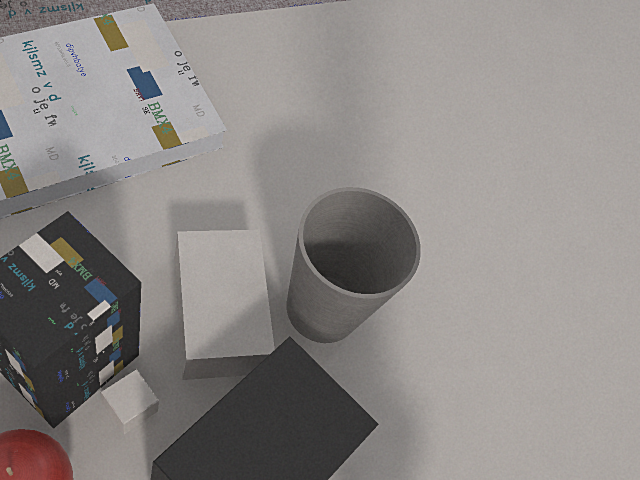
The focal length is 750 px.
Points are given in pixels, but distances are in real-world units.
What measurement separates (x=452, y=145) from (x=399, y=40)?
0.437 ft

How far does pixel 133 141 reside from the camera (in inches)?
23.80

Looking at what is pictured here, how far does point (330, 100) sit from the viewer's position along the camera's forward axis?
27.76 inches

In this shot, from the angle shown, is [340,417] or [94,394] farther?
[94,394]

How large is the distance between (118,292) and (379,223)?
0.647 feet

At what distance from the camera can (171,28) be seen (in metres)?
0.705

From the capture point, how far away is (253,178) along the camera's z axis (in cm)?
64.4

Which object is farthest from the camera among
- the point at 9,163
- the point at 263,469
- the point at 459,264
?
the point at 459,264

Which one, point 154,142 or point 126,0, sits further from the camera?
point 126,0

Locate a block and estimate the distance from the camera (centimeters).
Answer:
[221, 303], 53.4 centimeters

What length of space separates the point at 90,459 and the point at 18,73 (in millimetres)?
317

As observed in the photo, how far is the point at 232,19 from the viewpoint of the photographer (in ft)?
2.385

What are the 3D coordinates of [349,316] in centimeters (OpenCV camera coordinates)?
(2.0, 5.3, 51.8)

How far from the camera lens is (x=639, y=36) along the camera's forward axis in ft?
2.796

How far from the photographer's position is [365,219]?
1.785 feet

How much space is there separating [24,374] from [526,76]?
57.3 cm

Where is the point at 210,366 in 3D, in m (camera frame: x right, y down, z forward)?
(-0.077, 0.089, 0.528)

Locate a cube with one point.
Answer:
(129, 401)

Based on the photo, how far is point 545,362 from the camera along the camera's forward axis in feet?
2.034
